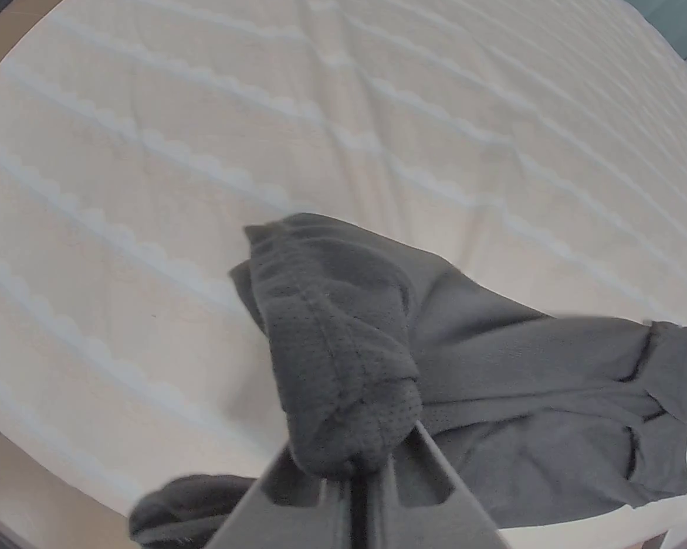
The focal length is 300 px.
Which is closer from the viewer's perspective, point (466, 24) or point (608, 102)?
point (466, 24)

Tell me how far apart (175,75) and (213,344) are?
0.231 metres

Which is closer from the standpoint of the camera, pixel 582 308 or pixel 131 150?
pixel 131 150

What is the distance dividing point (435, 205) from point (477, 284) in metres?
0.073

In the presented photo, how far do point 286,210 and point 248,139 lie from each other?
6.8 centimetres

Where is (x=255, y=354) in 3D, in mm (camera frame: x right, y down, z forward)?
(-58, 53, 197)

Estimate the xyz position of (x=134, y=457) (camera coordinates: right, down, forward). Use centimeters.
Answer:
(-13.8, 12.6, 16.6)

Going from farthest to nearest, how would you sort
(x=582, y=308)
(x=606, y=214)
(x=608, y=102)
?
(x=608, y=102) → (x=606, y=214) → (x=582, y=308)

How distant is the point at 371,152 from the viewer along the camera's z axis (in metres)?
0.237

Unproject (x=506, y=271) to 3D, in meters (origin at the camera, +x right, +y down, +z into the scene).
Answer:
(0.140, 0.000, 0.243)

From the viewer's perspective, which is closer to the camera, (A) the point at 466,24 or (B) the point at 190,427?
(B) the point at 190,427

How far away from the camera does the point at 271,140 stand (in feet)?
0.731

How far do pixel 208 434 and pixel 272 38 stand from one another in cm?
33.9

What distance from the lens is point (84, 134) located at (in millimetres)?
194

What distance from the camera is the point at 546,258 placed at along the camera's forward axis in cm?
25.4

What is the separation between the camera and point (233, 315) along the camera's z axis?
0.198 meters

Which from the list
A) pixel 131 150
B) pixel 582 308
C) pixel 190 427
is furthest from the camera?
pixel 582 308

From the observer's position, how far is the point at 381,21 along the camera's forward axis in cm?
26.7

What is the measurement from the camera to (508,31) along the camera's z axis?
0.307m

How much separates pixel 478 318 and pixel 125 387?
0.806 ft

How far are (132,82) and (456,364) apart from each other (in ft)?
1.145

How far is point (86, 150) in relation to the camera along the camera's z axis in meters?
0.193

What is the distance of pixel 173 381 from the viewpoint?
7.23 inches
